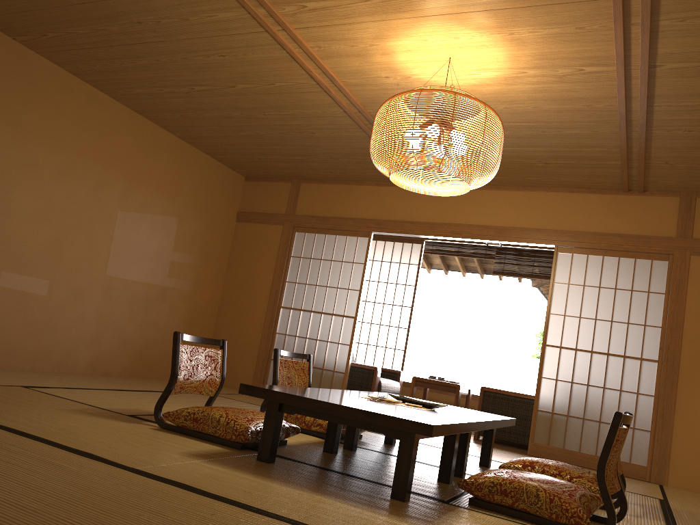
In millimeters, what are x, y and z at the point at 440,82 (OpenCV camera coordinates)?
(614, -1304, 4110)

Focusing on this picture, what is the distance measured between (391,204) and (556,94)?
2.70 metres

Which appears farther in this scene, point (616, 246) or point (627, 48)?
point (616, 246)

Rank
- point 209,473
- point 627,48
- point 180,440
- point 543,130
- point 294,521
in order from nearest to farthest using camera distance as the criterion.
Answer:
point 294,521
point 209,473
point 180,440
point 627,48
point 543,130

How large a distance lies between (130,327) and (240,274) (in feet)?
5.05

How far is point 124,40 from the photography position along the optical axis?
4.33 m

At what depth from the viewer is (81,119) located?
5.24 meters

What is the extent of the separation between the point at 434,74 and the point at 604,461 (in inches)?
103

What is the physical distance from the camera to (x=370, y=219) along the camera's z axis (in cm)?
654

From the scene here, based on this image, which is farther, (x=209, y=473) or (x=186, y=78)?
(x=186, y=78)

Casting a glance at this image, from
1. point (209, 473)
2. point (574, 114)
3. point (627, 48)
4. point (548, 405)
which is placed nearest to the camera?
point (209, 473)

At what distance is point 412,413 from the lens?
3.00m

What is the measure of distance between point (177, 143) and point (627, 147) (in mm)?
4276

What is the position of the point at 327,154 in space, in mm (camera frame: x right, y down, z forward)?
(-220, -1191, 5992)

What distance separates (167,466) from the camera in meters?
2.50

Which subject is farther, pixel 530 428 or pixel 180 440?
pixel 530 428

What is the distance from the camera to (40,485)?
1936mm

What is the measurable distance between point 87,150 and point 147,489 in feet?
13.3

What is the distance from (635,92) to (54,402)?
4.04 meters

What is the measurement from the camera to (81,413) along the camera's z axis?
341 cm

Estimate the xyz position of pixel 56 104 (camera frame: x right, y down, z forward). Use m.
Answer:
(-2.43, -1.41, 5.02)

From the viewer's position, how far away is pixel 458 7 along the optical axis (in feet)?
10.6

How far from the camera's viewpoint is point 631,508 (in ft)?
11.6
